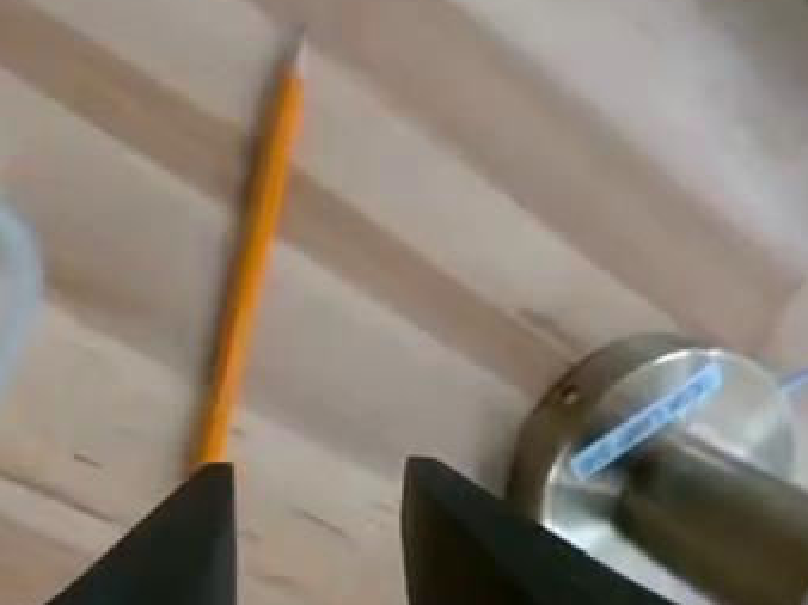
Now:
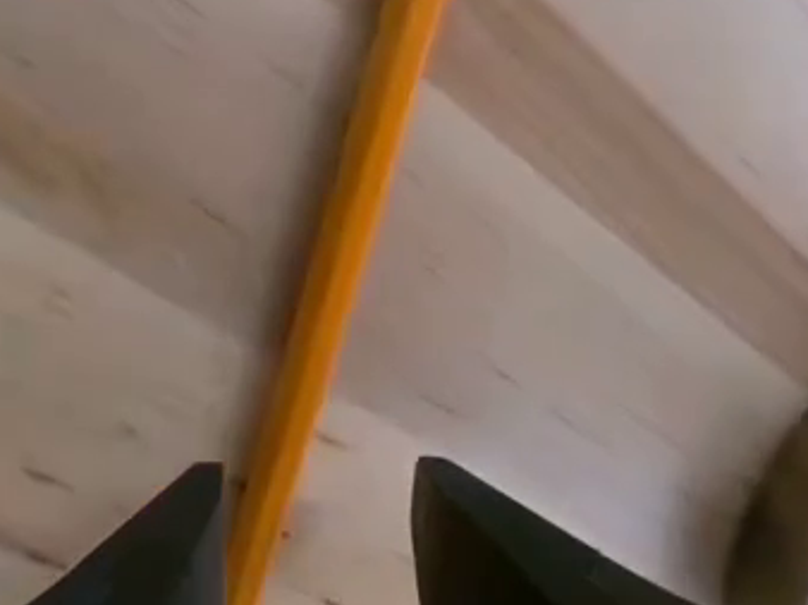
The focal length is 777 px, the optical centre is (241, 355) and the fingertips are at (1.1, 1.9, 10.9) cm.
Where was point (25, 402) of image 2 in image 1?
[75, 417]
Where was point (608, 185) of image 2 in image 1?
[387, 286]
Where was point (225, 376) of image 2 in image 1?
[181, 399]
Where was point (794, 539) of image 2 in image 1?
[528, 484]
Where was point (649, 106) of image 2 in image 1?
[403, 243]
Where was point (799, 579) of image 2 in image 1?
[531, 509]
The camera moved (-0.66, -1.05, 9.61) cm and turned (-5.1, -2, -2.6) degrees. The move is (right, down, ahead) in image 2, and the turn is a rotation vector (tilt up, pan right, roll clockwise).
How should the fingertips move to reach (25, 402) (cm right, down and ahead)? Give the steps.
In image 1: (75, 417)
Lens distortion: small
Corrected for the turn = (75, 417) rotated by (5.1, 2, 2.6) degrees = (103, 341)
Parallax in x = 103 - 25 = 78 px
Pixels from centre = 103 - 241 = -138 px
Depth = (focal length * move right - pixels from centre * move ahead) / parallax = (777 * (-0.66) - (-138) * 9.61) / 78 = (-512.82 - (-1326.18)) / 78 = 813.36 / 78 = 10.4 cm
Right of the camera = (x - centre x) * depth / focal length = (25 - 241) * 10.4 / 777 = -2.9 cm
Down from the camera = (y - centre y) * depth / focal length = (402 - 355) * 10.4 / 777 = 0.6 cm
Offset = (right, down, depth) - fingertips = (-2.9, 0.6, 10.4) - (1.1, 1.9, 10.9) = (-4.0, -1.3, -0.5) cm
Between the fingers? maybe
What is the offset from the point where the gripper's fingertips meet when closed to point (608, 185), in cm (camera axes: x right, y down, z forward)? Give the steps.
In image 1: (387, 286)
Lens distortion: small
Corrected for the turn = (387, 286) rotated by (5.1, 2, 2.6) degrees = (422, 222)
Parallax in x = 422 - 608 = -186 px
Pixels from centre = 422 - 241 = 181 px
Depth = (focal length * move right - pixels from centre * move ahead) / parallax = (777 * (-0.66) - 181 * 9.61) / (-186) = (-512.82 - 1739.41) / (-186) = -2252.23 / (-186) = 12.1 cm
Right of the camera = (x - centre x) * depth / focal length = (608 - 241) * 12.1 / 777 = 5.7 cm
Down from the camera = (y - centre y) * depth / focal length = (185 - 355) * 12.1 / 777 = -2.6 cm
Offset = (right, down, depth) - fingertips = (5.7, -2.6, 12.1) - (1.1, 1.9, 10.9) = (4.6, -4.5, 1.2) cm
Between the fingers? no
